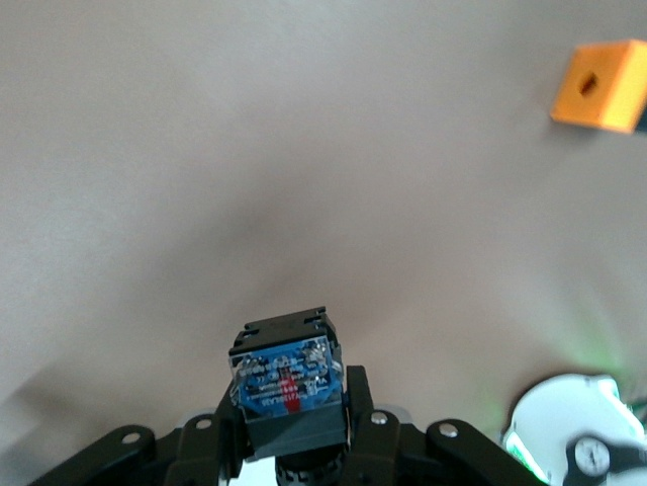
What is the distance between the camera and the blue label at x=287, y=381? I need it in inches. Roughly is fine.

Roughly 5 in.

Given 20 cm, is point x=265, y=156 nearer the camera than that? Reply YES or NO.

NO.

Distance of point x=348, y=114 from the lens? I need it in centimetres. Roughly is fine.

Roughly 41 cm.

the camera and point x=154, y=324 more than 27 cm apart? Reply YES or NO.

YES.

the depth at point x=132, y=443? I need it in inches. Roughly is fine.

Roughly 4 in.

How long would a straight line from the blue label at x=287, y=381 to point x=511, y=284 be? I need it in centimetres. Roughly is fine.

Roughly 46 cm.

